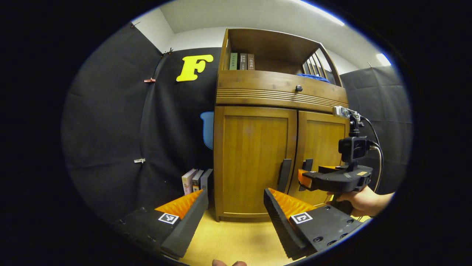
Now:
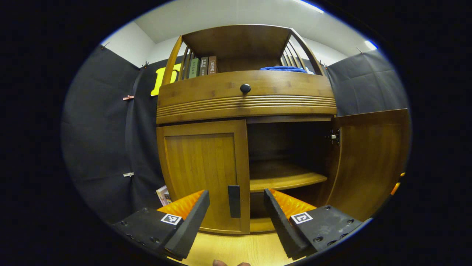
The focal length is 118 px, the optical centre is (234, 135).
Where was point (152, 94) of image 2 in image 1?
[178, 79]
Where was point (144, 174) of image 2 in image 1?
[156, 160]
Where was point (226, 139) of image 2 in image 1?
[282, 122]
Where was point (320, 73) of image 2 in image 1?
[339, 84]
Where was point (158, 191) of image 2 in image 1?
[183, 177]
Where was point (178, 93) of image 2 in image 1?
[242, 80]
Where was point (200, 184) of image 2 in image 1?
[253, 162]
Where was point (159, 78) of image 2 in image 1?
[186, 66]
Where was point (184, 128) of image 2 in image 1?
[247, 110]
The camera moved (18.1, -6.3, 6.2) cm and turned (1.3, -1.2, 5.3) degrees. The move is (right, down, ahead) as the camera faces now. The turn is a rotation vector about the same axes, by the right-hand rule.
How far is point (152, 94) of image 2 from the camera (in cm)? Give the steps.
Same point in image 1: (178, 79)
Lens distortion: too large to triangulate
Estimated depth ≈ 72.0 cm
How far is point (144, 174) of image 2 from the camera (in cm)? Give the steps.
Same point in image 1: (156, 160)
Lens distortion: too large to triangulate
Estimated depth ≈ 72.5 cm
